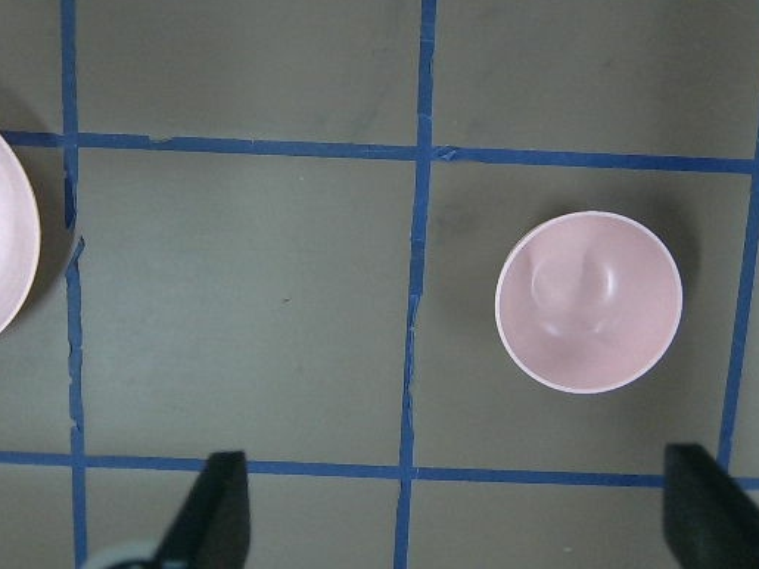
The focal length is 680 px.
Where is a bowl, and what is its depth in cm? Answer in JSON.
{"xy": [590, 288], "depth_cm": 49.5}
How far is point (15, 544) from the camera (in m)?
0.522
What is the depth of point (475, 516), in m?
0.520
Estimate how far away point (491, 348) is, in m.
0.502
